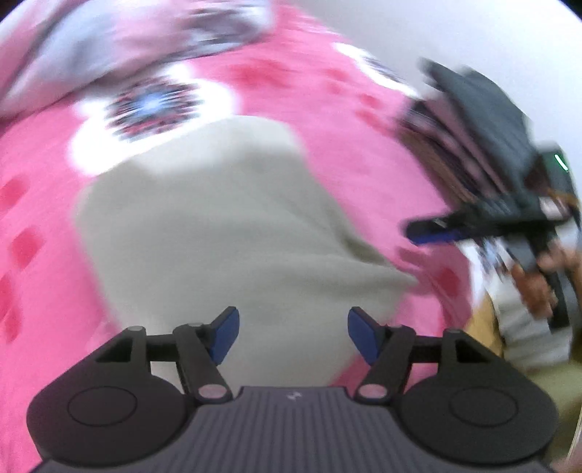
Prompt: Do you see a pink floral blanket anywhere? Return a boolean.
Response: true

